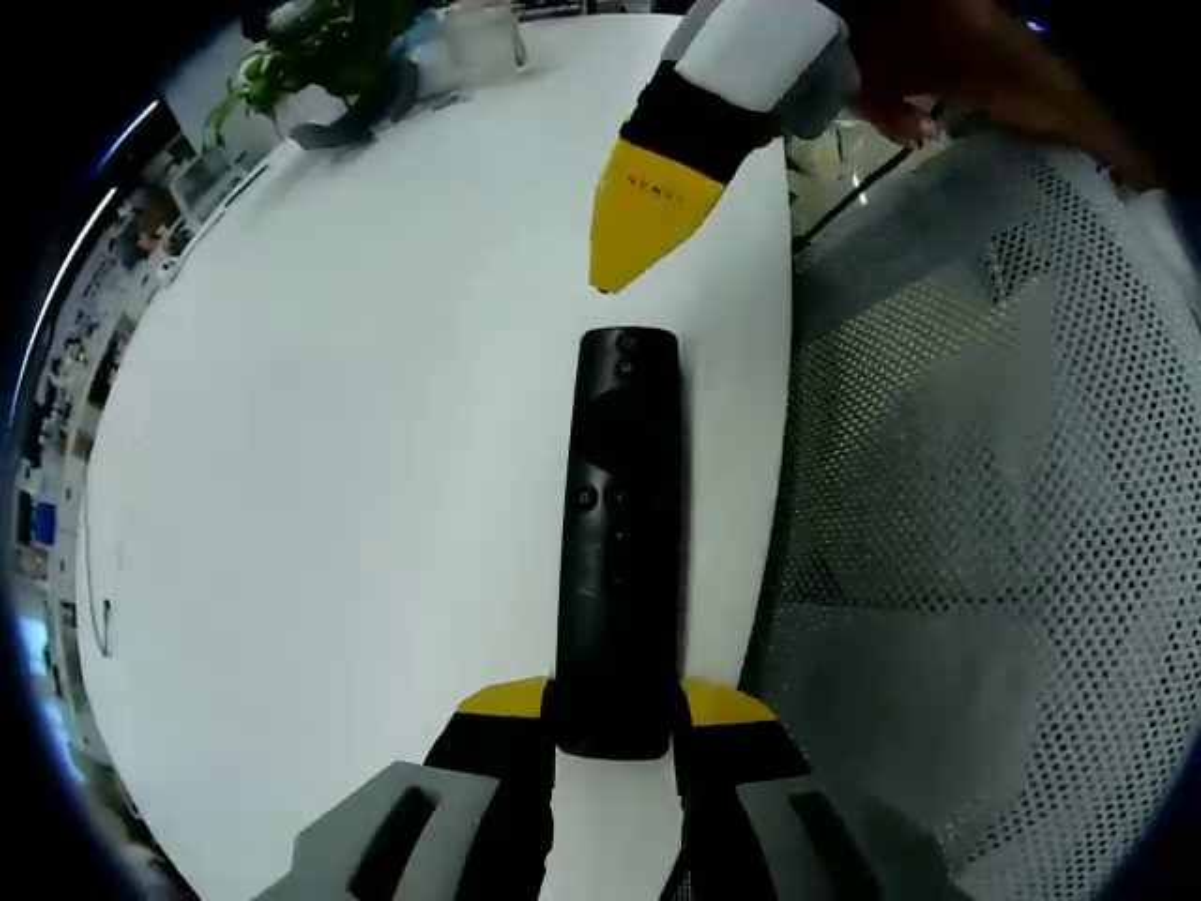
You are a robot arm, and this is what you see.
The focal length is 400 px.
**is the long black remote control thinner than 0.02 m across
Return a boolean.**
false

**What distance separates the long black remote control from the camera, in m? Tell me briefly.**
The camera sees the long black remote control at a depth of 0.103 m.

